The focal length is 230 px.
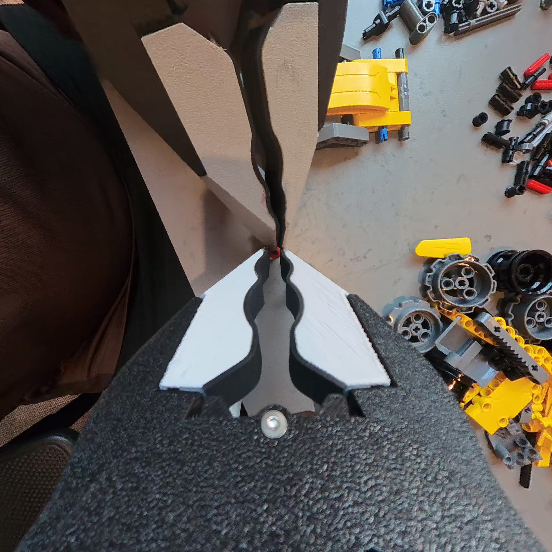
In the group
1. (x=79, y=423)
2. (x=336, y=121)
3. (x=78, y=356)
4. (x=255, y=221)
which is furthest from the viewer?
(x=79, y=423)

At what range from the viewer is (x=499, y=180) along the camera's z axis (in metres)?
0.16

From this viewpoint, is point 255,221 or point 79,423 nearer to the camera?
point 255,221

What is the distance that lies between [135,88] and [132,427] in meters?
0.10

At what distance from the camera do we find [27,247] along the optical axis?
0.15 meters

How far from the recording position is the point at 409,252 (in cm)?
16.6

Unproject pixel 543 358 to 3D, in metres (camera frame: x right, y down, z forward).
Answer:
(0.182, 0.056, 0.157)

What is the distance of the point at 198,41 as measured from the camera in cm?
7.2

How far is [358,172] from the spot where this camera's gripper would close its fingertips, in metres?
0.08

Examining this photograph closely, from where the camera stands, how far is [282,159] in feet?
0.35

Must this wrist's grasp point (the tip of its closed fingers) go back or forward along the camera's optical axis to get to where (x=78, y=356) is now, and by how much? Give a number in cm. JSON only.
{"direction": "forward", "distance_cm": 8.6}

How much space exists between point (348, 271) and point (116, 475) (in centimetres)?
15.2

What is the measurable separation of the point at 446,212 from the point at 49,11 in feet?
0.85

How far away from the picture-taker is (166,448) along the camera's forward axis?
47mm

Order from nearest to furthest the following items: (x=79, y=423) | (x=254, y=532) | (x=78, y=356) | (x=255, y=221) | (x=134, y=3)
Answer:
(x=254, y=532) → (x=134, y=3) → (x=255, y=221) → (x=78, y=356) → (x=79, y=423)

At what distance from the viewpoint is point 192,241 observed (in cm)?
16.0

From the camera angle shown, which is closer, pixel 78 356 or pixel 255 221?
pixel 255 221

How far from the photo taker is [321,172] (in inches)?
6.28

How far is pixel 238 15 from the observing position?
0.08 metres

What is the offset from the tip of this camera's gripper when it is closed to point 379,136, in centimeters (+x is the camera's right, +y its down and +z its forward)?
(7.1, -8.1, 0.6)

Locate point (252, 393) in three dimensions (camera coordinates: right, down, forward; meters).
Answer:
(-0.017, 0.086, 0.170)

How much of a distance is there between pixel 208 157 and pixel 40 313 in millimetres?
175

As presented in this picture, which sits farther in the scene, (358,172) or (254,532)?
(358,172)

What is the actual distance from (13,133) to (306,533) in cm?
25.3

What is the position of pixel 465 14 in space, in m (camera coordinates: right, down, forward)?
(0.123, -0.169, 0.149)

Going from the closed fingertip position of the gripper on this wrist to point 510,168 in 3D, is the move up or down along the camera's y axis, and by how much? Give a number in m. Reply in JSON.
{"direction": "up", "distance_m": 0.061}

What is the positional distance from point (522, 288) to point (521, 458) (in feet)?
0.42
